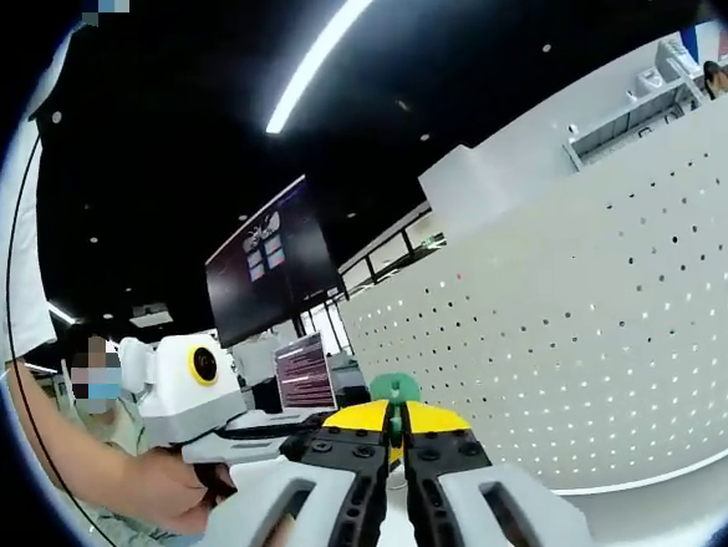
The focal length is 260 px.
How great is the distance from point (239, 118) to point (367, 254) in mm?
3355

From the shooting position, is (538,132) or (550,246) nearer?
(550,246)

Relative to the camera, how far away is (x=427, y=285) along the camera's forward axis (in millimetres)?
321

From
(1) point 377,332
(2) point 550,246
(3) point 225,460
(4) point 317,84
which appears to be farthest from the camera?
(4) point 317,84

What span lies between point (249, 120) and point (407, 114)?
1486 mm

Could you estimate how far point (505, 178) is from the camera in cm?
235.6

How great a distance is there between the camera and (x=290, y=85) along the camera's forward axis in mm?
1311

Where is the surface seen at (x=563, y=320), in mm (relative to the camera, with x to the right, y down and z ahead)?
(186, 44, 194)

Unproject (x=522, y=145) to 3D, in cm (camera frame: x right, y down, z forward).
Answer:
(159.4, -135.6, 213.7)

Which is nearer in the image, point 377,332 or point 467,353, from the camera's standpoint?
point 467,353

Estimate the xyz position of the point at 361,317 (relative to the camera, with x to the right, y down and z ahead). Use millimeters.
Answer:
(-5, 73, 442)

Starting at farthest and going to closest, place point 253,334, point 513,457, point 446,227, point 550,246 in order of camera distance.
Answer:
point 446,227 > point 253,334 > point 513,457 > point 550,246

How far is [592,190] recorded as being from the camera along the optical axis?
15.5cm

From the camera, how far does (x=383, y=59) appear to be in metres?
1.614

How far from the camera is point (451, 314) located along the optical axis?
11.77 inches

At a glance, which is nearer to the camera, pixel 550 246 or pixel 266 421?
pixel 266 421

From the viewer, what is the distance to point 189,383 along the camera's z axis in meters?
0.122

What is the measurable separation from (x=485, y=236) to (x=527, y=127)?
279.2cm

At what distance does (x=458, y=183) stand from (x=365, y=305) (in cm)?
269.1

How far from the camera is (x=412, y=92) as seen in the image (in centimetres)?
199.4

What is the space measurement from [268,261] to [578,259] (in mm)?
741

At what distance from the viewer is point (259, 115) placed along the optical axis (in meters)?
1.813

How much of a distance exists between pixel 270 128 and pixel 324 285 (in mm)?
1574
